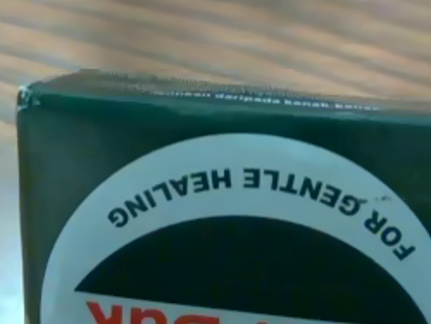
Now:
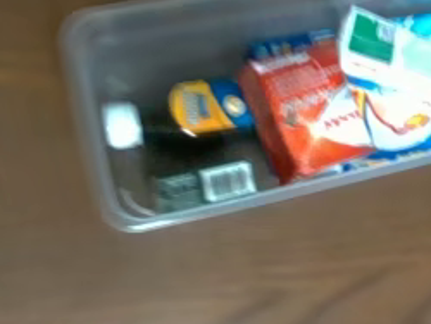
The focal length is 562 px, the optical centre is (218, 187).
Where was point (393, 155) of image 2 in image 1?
out of view
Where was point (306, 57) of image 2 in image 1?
out of view
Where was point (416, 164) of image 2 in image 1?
out of view
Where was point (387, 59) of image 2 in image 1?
out of view
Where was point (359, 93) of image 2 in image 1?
out of view
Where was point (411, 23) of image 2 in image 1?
out of view
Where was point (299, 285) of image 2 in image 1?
out of view
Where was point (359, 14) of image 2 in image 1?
out of view
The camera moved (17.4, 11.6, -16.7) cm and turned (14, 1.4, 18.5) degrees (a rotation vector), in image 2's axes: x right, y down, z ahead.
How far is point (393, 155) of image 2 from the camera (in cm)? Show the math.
In image 1: out of view, so can't triangulate
Estimated depth ~ 42.7 cm
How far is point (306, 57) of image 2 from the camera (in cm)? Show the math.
In image 1: out of view, so can't triangulate
Estimated depth ~ 38.7 cm
